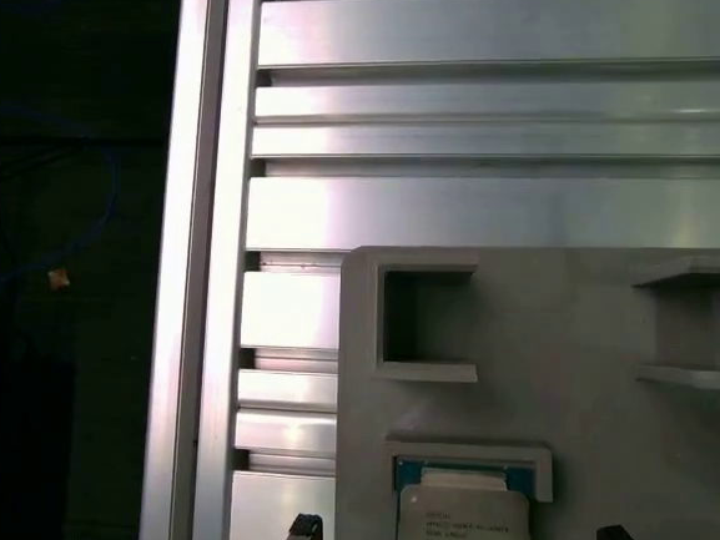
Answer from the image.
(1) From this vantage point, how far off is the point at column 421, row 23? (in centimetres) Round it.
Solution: 21 cm.
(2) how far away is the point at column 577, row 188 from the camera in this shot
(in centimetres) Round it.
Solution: About 19 cm from the camera.
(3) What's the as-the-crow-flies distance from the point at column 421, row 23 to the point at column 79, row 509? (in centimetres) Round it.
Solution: ~121 cm
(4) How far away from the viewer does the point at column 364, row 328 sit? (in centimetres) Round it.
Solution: About 19 cm.
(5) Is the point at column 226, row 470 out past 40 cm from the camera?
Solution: No.
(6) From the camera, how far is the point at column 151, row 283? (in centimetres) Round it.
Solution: About 109 cm.
